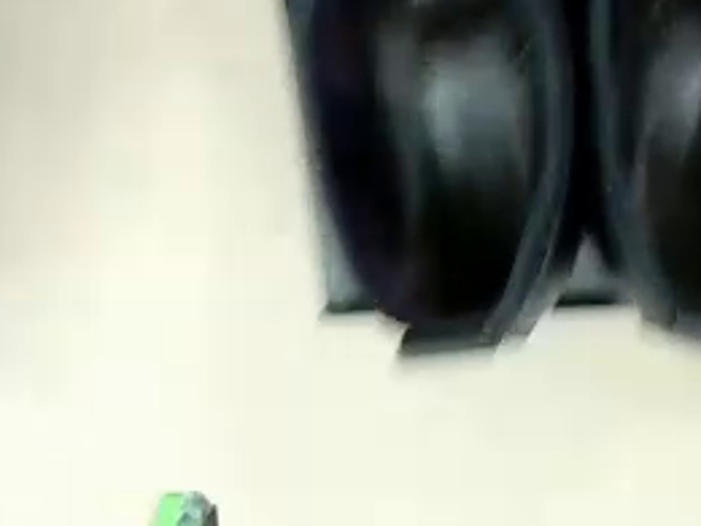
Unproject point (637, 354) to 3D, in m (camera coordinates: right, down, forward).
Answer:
(0.111, 0.036, 0.366)

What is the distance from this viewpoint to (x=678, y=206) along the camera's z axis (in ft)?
0.698

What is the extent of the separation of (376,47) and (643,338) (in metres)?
0.196

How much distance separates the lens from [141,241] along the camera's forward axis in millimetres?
426

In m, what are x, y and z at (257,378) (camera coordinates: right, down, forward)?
(-0.040, 0.049, 0.414)

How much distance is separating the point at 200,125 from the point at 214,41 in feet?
0.119

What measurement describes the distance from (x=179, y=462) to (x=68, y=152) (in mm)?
148

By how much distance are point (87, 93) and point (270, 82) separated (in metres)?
0.090

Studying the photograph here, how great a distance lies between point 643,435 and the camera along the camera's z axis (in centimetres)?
36.7

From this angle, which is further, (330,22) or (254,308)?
(254,308)

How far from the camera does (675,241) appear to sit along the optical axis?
0.714ft

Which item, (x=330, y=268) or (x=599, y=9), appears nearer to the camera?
(x=599, y=9)

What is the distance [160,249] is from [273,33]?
10.5cm

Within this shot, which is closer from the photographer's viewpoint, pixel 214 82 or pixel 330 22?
pixel 330 22

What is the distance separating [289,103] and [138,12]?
0.086 metres

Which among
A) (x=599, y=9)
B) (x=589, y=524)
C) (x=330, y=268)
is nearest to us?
(x=599, y=9)

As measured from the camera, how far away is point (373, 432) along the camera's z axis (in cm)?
40.0

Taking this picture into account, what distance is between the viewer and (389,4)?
21.4 centimetres

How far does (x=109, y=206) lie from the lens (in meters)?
0.429

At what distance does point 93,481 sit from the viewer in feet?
1.453

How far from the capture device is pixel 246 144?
409 mm

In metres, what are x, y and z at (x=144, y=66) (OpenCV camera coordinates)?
(-0.092, -0.086, 0.421)

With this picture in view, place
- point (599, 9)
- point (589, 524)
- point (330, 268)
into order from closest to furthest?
1. point (599, 9)
2. point (330, 268)
3. point (589, 524)
